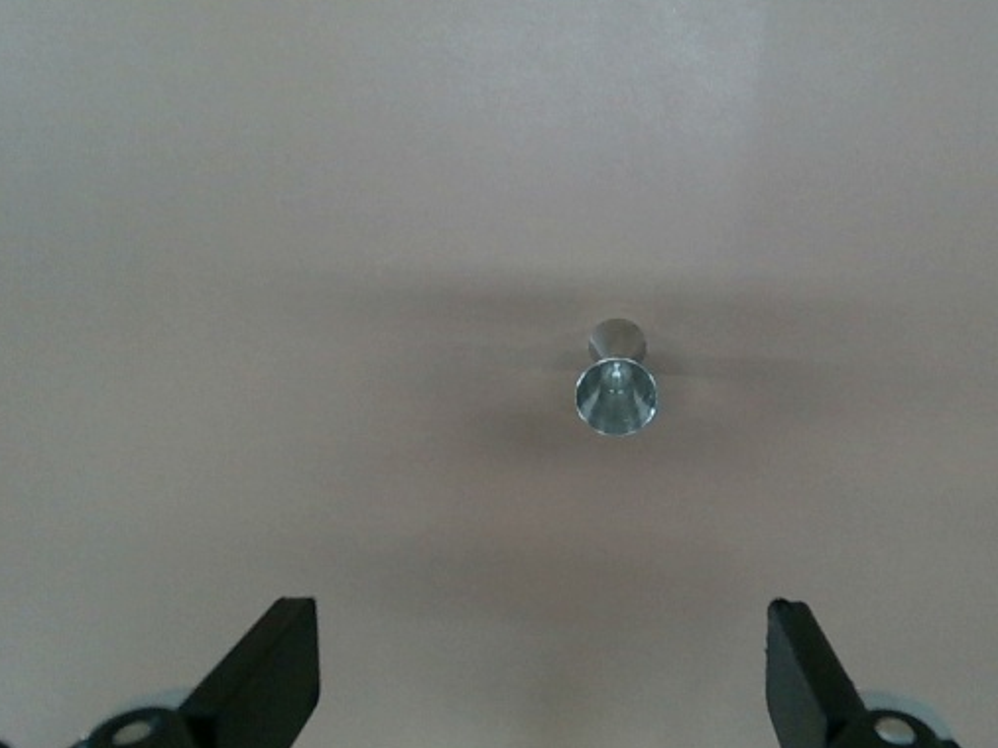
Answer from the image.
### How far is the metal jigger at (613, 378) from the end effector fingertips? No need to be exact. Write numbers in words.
two hundred seventy-seven millimetres

